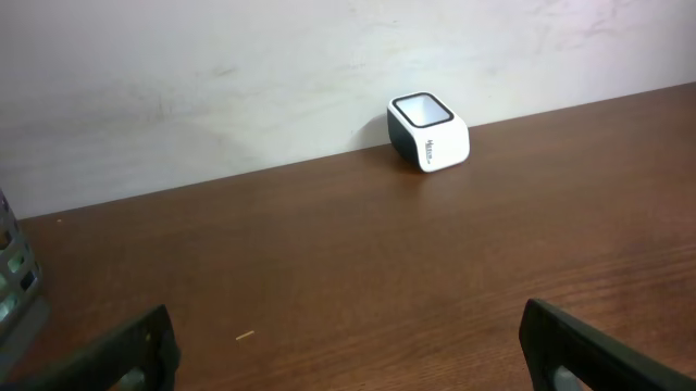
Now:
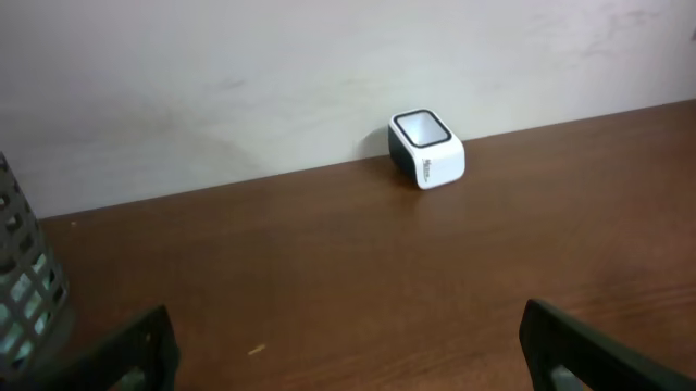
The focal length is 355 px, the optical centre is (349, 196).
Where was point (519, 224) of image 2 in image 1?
[531, 200]
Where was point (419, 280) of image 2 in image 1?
[425, 259]
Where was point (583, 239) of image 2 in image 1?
[602, 212]
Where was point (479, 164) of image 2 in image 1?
[482, 149]
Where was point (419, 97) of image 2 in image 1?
[418, 81]
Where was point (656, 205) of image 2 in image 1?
[679, 177]
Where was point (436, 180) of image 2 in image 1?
[440, 163]
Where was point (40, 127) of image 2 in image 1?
[25, 119]
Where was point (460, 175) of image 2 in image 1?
[464, 157]
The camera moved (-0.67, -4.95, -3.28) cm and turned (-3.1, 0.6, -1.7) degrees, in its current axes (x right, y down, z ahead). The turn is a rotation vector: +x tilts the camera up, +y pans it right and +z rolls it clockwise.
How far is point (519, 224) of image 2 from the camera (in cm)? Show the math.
Same point in image 1: (531, 200)
Lens distortion: small
With the camera's turn undone = (531, 200) rotated by (3.1, -0.6, 1.7) degrees = (526, 186)
Parallax in y = 186 - 224 = -38 px
Pixels from centre = 186 - 196 = -10 px
Depth = (focal length * move down - pixels from centre * move ahead) / parallax = (355 * (-4.95) - (-10) * (-3.28)) / (-38) = (-1757.25 - 32.8) / (-38) = -1790.05 / (-38) = 47.1 cm
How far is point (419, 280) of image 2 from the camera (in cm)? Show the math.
Same point in image 1: (425, 259)
Lens distortion: small
With the camera's turn undone = (425, 259) rotated by (3.1, -0.6, 1.7) degrees = (419, 241)
Parallax in y = 241 - 280 = -39 px
Pixels from centre = 241 - 196 = 45 px
Depth = (focal length * move down - pixels from centre * move ahead) / parallax = (355 * (-4.95) - 45 * (-3.28)) / (-39) = (-1757.25 - (-147.6)) / (-39) = -1609.65 / (-39) = 41.3 cm
